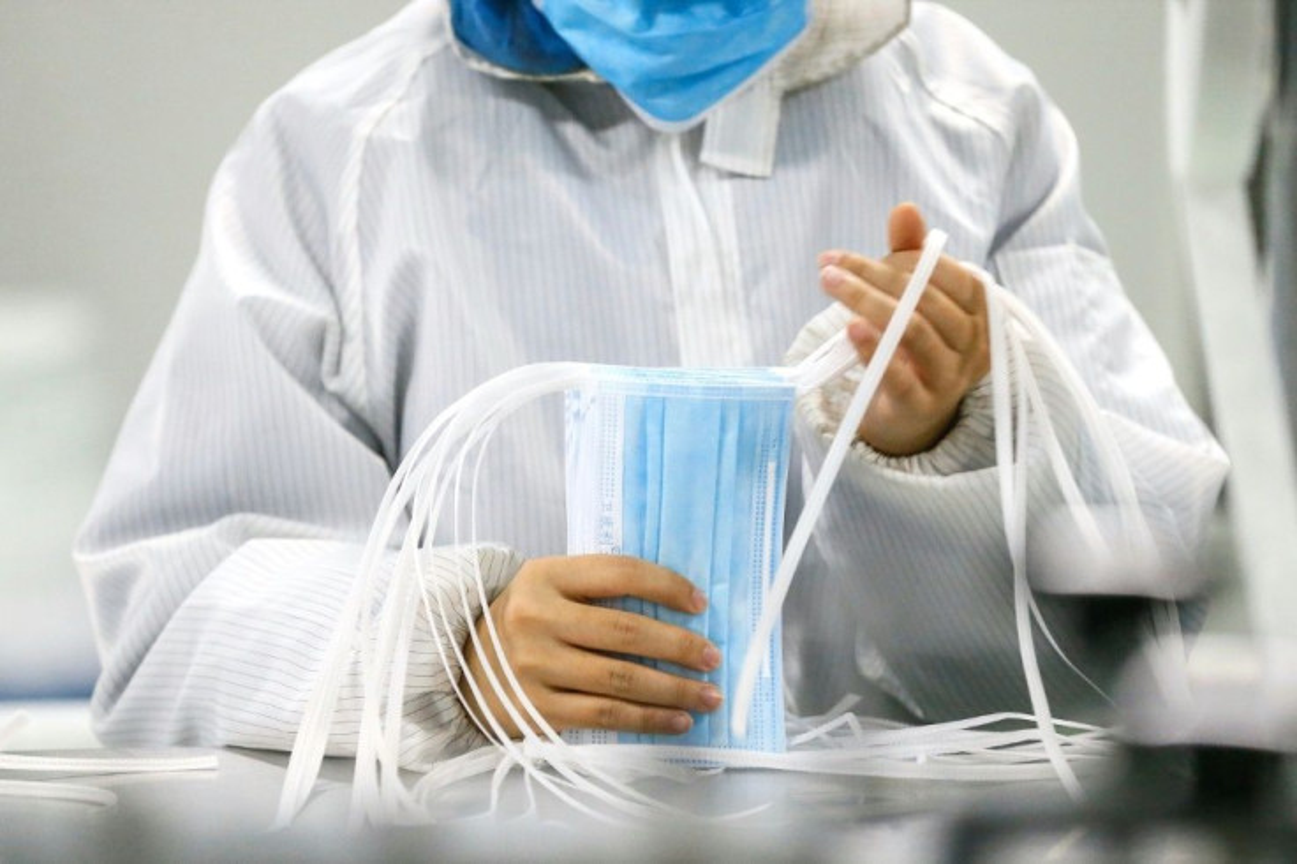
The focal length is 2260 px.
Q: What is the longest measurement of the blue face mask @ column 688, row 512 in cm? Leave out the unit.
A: 17.5
